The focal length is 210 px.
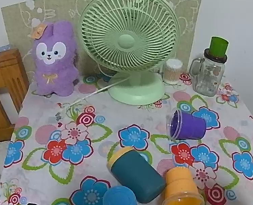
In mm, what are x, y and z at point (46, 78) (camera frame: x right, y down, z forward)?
(-231, -79, 577)

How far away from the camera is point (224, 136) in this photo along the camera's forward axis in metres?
0.51

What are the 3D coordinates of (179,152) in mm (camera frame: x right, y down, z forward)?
(125, 115, 467)

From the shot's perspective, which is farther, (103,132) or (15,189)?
(103,132)

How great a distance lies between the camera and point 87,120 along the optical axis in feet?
1.78

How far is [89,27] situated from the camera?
42.9 centimetres

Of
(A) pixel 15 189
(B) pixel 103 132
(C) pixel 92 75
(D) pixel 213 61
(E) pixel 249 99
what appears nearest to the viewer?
(A) pixel 15 189

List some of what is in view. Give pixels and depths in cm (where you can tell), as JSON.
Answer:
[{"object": "glass jar", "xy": [211, 68]}, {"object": "orange cup", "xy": [181, 188], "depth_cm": 32.6}, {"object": "purple plush rabbit", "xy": [55, 62], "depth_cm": 56.2}, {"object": "green fan", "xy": [130, 42], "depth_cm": 42.3}, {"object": "purple cup", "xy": [188, 126], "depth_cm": 45.9}, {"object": "teal cup", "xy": [136, 174], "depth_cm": 36.6}]

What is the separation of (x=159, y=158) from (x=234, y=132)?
0.801 ft

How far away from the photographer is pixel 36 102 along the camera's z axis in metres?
0.60

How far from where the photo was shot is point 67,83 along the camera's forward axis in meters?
0.60

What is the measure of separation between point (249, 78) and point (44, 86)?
2.634 feet

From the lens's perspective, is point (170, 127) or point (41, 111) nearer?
point (170, 127)

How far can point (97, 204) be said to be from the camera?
36.4cm

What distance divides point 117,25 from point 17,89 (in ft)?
1.43

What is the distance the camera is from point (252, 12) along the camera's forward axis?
596 millimetres

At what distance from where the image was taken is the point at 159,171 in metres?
0.42

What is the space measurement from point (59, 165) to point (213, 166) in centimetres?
35.5
